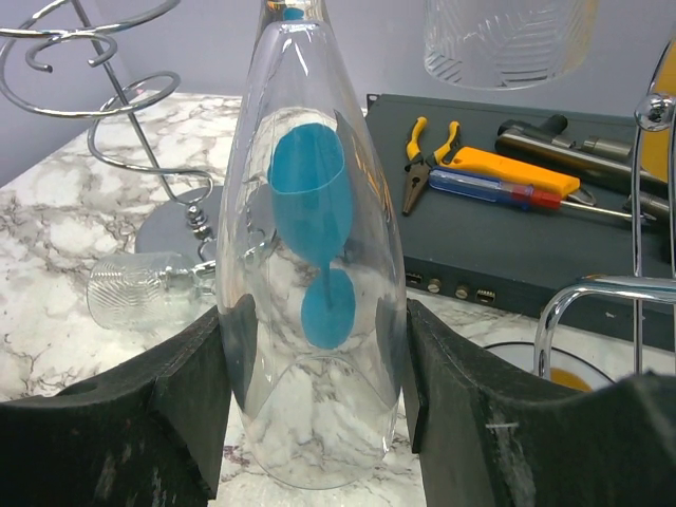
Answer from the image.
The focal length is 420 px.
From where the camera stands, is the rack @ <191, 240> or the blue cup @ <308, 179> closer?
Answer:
The blue cup.
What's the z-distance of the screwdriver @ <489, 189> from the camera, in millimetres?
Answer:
386 millimetres.
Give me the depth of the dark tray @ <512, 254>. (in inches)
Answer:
14 inches.
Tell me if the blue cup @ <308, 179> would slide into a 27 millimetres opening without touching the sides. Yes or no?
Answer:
Yes.
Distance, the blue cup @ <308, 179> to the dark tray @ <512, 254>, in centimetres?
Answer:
31 centimetres.
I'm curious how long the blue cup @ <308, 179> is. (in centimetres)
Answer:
3 centimetres.
